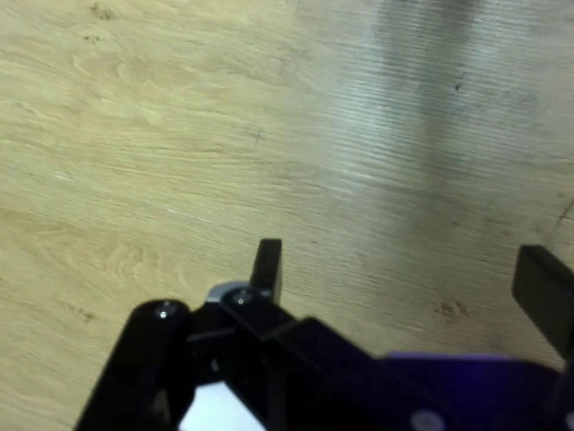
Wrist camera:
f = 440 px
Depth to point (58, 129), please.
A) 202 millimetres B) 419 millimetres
B

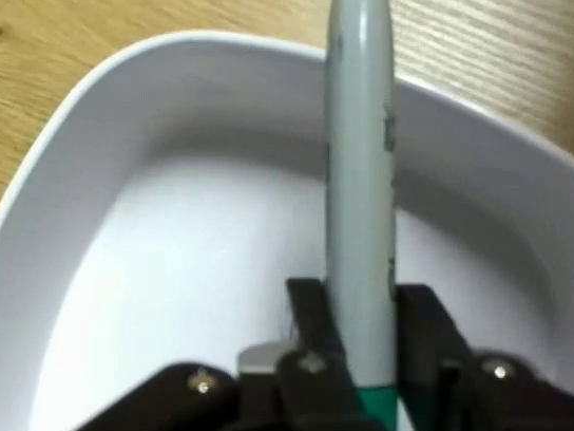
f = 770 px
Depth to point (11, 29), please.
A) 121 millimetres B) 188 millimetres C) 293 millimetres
C

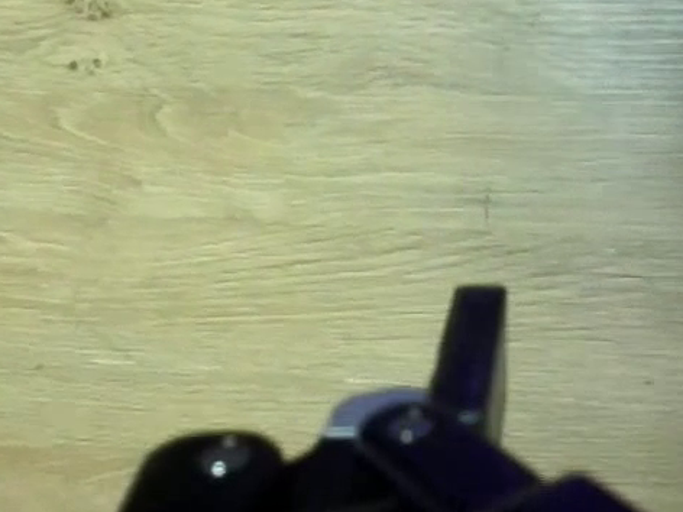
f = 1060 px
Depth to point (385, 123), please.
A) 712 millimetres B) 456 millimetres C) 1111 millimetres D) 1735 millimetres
B

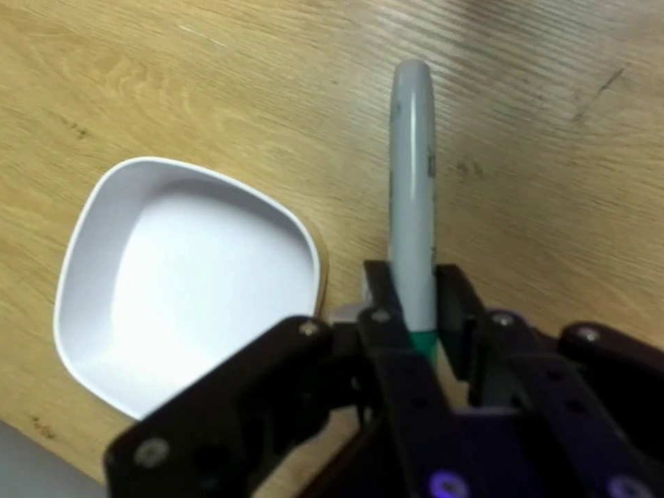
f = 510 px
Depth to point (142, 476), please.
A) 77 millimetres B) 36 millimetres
A

